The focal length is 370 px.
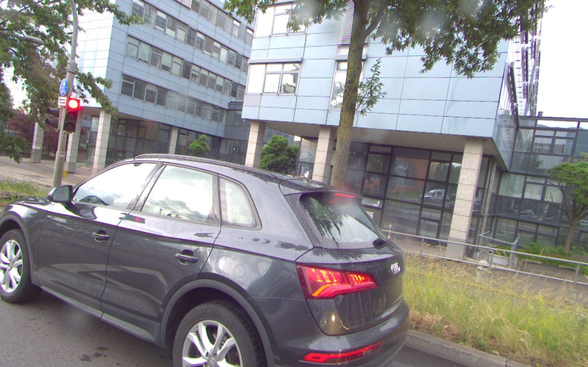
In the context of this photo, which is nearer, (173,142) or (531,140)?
(531,140)

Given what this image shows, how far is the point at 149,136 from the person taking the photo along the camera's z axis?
4254 centimetres

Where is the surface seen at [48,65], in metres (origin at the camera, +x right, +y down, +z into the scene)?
(-10.99, -5.10, 16.36)

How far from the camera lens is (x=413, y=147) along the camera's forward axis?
917 inches

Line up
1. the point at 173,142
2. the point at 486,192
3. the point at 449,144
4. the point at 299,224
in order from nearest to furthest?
the point at 299,224, the point at 449,144, the point at 486,192, the point at 173,142

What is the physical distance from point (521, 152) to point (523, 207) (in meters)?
4.05

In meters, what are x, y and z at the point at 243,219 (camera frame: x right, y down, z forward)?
(-0.36, 0.25, 2.63)

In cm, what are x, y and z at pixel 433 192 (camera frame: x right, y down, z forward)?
(853, 50, 2271)

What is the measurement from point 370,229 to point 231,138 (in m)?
41.9

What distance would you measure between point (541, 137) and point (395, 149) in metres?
12.1

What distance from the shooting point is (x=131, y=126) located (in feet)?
130

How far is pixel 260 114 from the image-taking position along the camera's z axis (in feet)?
72.9

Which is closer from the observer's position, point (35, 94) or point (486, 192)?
point (35, 94)

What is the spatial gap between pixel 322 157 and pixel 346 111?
14.1m

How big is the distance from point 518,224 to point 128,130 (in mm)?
37903

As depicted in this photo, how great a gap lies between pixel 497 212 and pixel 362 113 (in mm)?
26919

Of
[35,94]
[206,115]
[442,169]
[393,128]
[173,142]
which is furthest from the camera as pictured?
[206,115]

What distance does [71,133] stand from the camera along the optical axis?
9.11 meters

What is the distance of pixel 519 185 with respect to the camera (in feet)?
92.1

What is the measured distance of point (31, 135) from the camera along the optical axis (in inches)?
1837

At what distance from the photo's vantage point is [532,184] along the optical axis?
27624mm

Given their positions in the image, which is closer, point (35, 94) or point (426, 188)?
point (35, 94)

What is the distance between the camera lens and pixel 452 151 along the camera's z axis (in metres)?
22.2
